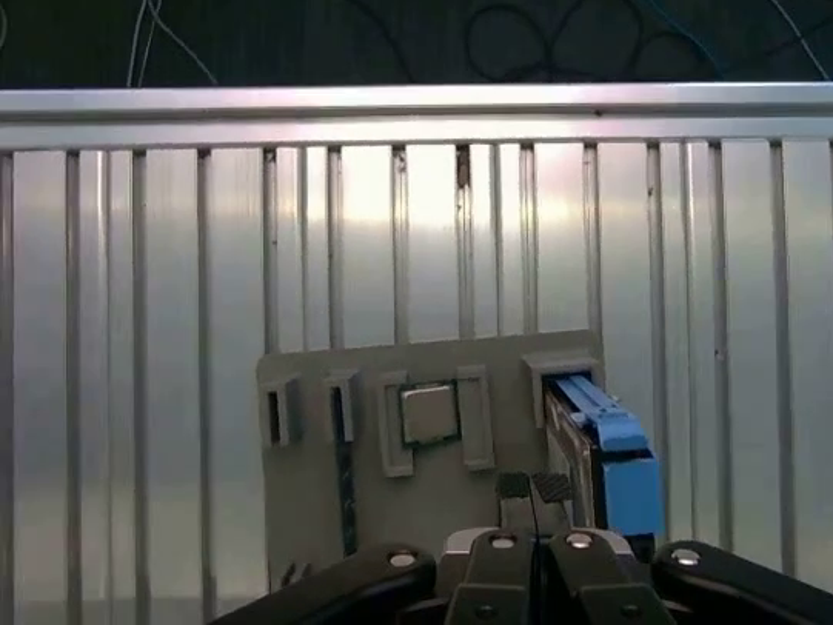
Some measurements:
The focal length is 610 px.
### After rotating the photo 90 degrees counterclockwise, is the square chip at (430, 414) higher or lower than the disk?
Lower

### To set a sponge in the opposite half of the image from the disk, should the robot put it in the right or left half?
Left

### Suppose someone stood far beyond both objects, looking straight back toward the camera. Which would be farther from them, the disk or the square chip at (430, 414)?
The disk

